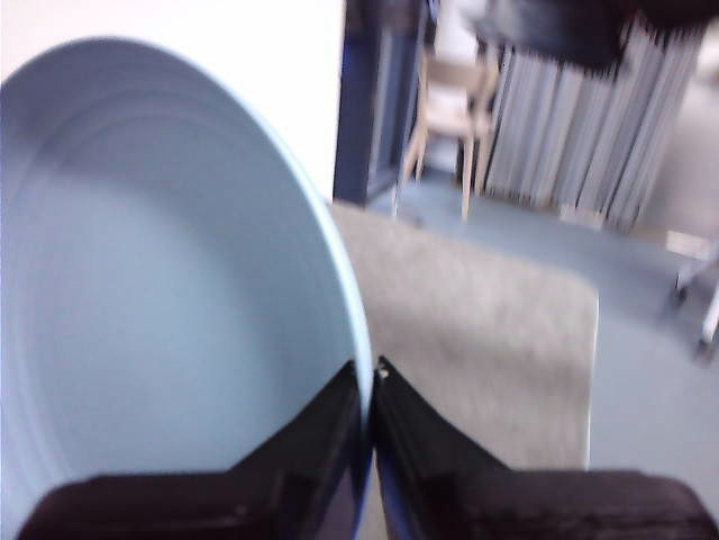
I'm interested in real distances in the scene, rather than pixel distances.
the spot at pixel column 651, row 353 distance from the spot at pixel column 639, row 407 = 372 mm
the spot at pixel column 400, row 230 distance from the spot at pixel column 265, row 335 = 708 mm
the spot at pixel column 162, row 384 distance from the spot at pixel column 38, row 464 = 59 mm
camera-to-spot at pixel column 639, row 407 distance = 1738 mm
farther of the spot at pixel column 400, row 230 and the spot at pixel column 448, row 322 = The spot at pixel column 400, row 230
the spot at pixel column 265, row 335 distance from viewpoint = 164 mm
